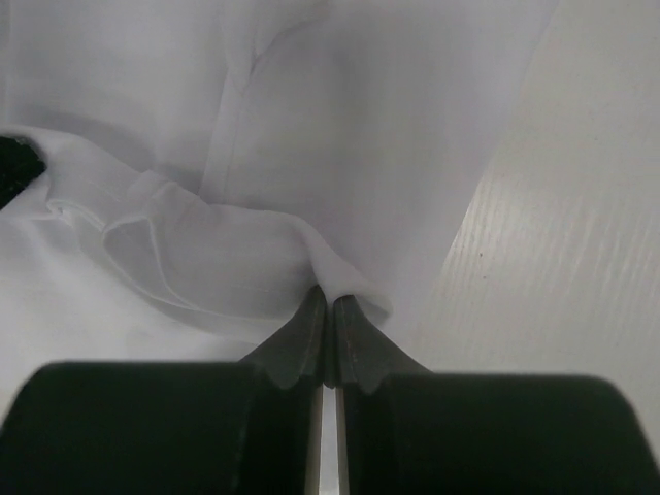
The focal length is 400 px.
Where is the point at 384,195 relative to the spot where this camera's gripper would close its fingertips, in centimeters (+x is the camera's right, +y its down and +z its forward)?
(2.1, -4.1, 3.1)

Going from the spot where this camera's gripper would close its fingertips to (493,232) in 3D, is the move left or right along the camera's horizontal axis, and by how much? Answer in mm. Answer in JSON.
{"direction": "right", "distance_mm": 71}

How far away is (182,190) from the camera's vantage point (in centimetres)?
17.8

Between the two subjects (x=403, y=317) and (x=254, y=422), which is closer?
(x=254, y=422)

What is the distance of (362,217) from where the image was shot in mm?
180

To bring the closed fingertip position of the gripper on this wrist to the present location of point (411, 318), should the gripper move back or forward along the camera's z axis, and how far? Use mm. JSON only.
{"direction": "forward", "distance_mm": 43}

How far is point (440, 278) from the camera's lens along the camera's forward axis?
0.189 metres

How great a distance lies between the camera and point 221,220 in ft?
0.569

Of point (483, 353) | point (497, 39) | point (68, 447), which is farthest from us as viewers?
point (483, 353)

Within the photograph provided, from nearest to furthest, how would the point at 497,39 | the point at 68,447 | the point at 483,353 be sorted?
the point at 68,447 → the point at 497,39 → the point at 483,353

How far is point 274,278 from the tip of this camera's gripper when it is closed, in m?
0.031

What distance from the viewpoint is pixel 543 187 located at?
17.7 cm

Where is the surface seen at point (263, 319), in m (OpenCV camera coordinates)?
(-0.032, 0.030, 0.172)

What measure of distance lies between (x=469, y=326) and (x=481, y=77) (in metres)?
0.111

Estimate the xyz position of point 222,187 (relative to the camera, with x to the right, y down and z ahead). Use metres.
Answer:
(-0.052, -0.027, 0.177)

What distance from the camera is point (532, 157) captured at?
0.571 feet

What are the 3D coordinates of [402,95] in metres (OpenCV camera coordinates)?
(0.027, -0.065, 0.171)

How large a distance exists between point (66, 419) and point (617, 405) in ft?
0.140

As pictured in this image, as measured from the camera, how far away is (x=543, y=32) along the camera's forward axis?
0.538 feet

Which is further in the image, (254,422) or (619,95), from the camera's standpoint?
(619,95)

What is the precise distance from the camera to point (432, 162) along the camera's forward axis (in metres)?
0.177

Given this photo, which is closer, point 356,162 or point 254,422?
point 254,422

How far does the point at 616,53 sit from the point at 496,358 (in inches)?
5.52

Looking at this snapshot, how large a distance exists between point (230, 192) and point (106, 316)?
8.2cm

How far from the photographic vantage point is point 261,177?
176 mm

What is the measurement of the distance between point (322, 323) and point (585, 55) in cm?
15.4

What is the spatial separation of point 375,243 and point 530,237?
6.9cm
